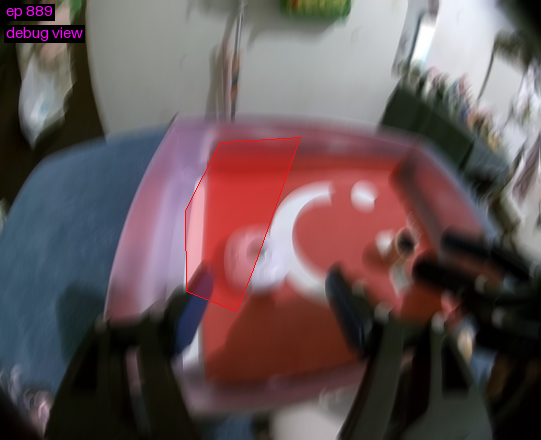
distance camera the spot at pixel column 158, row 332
6 centimeters from the camera.
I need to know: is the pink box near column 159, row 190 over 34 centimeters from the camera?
no
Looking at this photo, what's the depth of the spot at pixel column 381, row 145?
It's 23 centimeters away.
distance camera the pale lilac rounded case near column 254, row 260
The camera is 15 centimeters from the pale lilac rounded case near column 254, row 260.
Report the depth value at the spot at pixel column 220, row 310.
Maybe 14 centimeters.
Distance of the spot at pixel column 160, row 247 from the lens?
Maybe 15 centimeters.
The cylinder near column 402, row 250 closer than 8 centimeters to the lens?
no
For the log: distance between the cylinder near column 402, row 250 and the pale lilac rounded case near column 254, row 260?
I get 13 centimeters.
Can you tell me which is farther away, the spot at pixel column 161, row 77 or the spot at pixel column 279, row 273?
The spot at pixel column 161, row 77 is farther.
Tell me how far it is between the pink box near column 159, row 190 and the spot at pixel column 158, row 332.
~13 centimeters
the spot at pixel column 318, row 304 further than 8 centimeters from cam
yes
